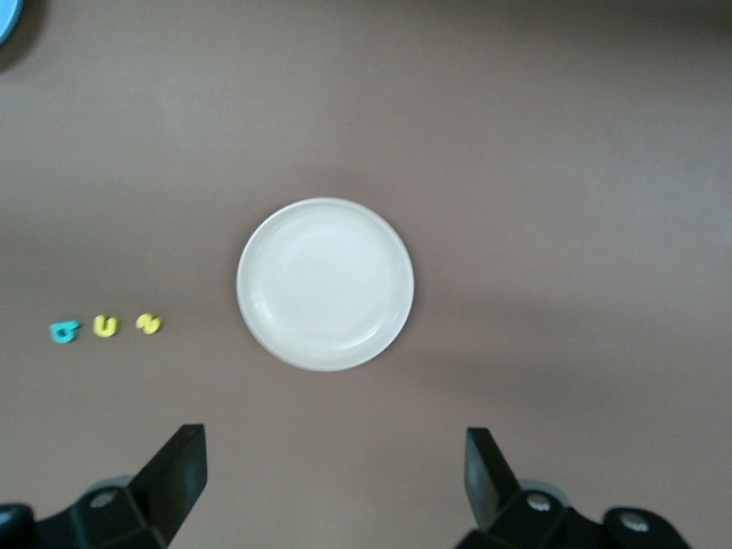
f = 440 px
Can you see the beige plate? Write 1 for yes and 0 for no. 1
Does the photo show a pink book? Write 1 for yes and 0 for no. 0
